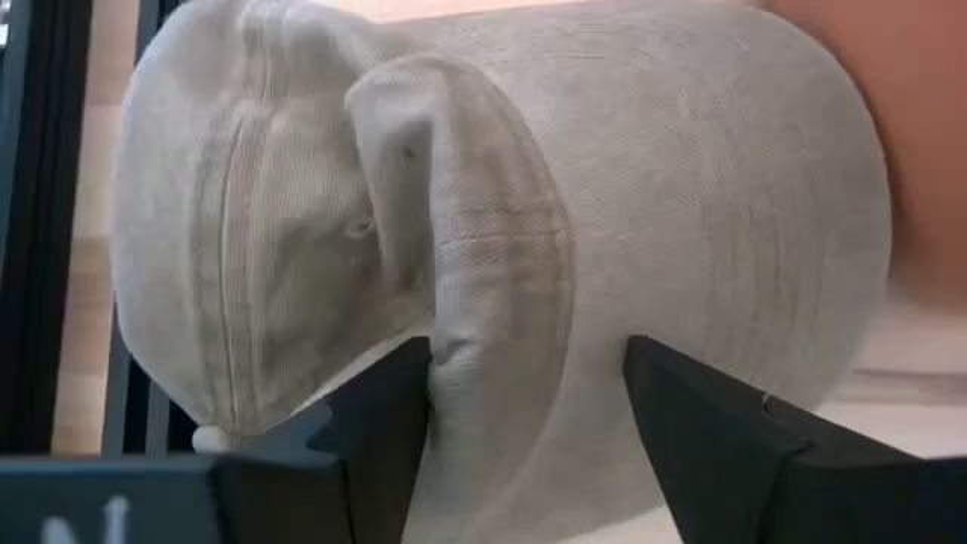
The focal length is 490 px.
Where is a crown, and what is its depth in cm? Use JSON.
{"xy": [484, 287], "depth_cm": 9.3}
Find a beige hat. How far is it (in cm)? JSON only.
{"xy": [499, 212], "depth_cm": 9.6}
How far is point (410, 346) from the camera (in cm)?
10.0
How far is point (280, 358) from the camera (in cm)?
10.1
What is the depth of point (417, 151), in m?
0.097
